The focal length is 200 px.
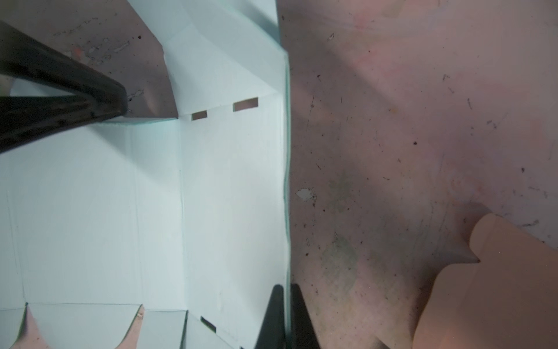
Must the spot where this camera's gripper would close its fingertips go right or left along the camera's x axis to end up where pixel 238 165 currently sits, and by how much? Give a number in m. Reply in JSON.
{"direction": "left", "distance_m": 0.025}

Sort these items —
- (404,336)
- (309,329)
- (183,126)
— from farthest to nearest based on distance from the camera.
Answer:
(404,336) > (183,126) > (309,329)

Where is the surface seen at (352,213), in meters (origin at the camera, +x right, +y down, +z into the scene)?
(0.060, 0.025, 0.172)

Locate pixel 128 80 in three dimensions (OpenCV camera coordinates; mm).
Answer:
(-142, -87, 180)

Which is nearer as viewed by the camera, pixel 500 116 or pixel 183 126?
pixel 183 126

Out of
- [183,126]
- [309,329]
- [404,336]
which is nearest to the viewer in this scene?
[309,329]

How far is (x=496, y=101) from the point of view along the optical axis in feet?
0.582

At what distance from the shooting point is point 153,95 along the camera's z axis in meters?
0.178

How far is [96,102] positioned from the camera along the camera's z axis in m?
0.102

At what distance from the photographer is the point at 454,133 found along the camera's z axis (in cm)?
17.6

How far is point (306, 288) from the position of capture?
0.168 meters

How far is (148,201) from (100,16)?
0.579 ft

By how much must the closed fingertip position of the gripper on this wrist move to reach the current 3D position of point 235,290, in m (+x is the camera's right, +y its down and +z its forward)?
(-0.030, 0.014, 0.031)

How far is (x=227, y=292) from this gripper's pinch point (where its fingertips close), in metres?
0.053

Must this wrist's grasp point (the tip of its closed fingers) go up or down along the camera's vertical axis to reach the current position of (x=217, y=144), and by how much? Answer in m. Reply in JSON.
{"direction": "up", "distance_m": 0.072}

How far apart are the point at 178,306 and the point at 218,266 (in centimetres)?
5.8

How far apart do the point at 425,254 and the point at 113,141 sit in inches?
10.84

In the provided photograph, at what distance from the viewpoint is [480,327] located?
164mm

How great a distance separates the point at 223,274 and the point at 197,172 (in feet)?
0.220

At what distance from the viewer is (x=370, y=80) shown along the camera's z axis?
18.0 cm

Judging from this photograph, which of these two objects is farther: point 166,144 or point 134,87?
point 134,87

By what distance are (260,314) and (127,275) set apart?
0.395ft

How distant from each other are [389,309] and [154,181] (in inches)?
8.52

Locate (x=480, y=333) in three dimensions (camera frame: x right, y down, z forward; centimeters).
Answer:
(16.5, 11.8, 16.4)

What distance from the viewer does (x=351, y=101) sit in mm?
178

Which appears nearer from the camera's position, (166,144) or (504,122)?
(166,144)

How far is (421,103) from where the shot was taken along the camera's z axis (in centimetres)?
17.8
